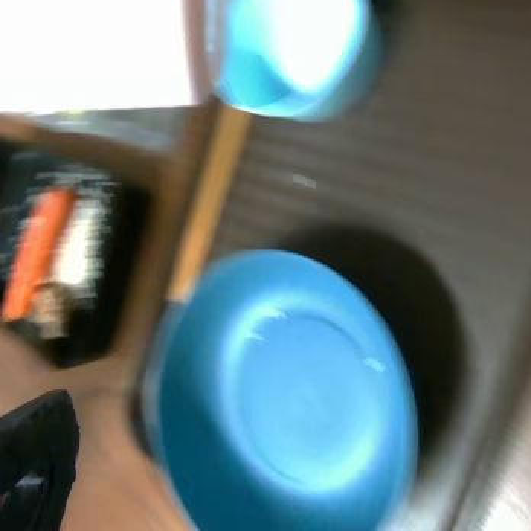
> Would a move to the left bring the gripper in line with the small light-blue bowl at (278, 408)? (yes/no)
Yes
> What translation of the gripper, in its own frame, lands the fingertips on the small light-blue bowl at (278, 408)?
1.8 inches to the left / 7.2 inches down / 8.3 inches forward
